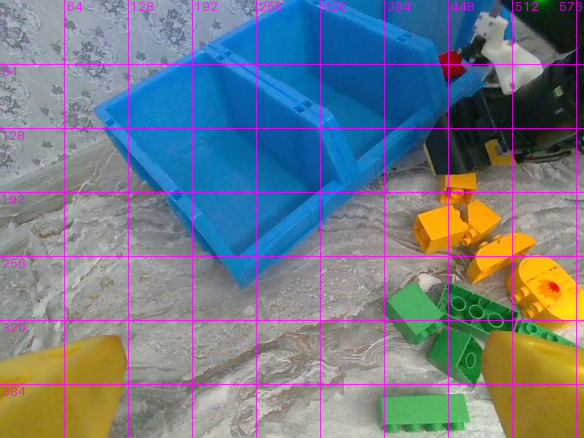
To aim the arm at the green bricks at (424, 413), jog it 9.4cm to the right and 17.5cm down.
